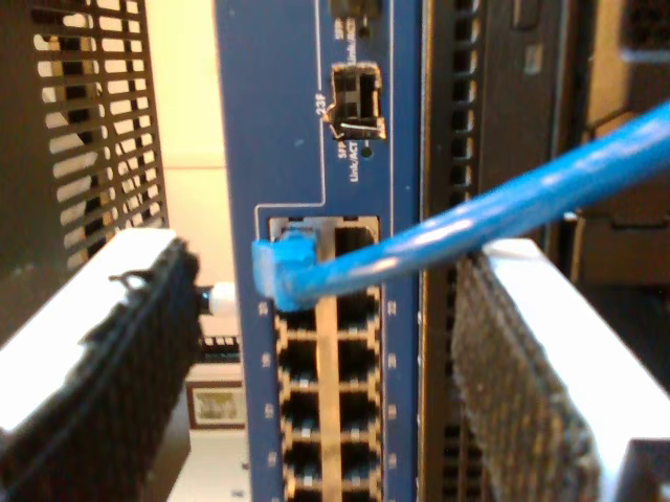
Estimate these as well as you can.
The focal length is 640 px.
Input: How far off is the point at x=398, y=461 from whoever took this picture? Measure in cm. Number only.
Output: 16.9
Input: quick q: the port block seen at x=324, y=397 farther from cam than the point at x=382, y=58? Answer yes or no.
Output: yes
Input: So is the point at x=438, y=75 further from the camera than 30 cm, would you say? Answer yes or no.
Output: no
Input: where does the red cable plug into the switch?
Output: the cable is actually blue, and it plugs in at the top end of the port rows.
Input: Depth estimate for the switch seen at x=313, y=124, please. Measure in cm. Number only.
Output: 14.2
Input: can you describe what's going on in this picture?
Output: a close-up from between two gripper fingers shows networking gear turned on its side, with rows of ports running down its front. a cable is plugged in near the top of the rows and stretches off to the right. there are dark vented panels on either side and a pale background behind.
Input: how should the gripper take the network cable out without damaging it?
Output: press the connector's latch and pull it straight out by the plug, not by the cord.
